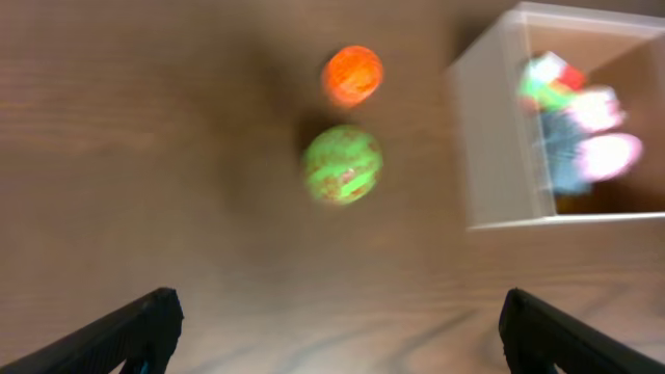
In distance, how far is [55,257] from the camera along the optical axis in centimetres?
27.8

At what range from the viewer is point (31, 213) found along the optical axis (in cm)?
28.1

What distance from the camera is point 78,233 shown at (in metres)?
0.28

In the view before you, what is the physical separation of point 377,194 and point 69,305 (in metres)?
0.29

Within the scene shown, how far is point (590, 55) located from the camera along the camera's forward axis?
366 millimetres

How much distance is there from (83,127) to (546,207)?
403mm

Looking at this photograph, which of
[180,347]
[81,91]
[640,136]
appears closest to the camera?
[180,347]

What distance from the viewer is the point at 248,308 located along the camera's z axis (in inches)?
11.90

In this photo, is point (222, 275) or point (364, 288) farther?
point (364, 288)

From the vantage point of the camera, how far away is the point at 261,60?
35.0 centimetres

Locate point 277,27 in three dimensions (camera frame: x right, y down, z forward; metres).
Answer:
(-0.062, -0.172, 0.362)

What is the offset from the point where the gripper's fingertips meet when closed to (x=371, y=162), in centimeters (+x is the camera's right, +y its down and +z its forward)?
(3.2, -5.5, 19.7)

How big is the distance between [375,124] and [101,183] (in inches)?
10.55

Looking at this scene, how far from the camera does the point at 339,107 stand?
359 millimetres

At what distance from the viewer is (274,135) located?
0.34m

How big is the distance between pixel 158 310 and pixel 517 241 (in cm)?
38.2

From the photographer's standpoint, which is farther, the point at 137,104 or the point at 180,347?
the point at 137,104

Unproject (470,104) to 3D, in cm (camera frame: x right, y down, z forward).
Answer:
(13.8, -8.6, 34.5)

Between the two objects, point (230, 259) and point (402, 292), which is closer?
point (230, 259)

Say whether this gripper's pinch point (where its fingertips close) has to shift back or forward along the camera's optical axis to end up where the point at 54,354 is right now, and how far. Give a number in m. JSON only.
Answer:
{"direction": "back", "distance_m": 0.036}

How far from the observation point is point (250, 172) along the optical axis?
326 mm

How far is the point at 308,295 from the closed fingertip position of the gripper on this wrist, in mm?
232

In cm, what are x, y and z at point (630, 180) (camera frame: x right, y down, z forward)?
(31.9, -0.8, 36.2)

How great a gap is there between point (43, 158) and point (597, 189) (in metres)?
0.58

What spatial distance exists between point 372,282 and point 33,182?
12.34 inches

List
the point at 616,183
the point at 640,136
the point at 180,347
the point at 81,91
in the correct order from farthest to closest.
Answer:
the point at 616,183
the point at 640,136
the point at 81,91
the point at 180,347

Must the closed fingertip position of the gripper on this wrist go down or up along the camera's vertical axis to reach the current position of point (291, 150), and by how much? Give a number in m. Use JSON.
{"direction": "up", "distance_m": 0.071}
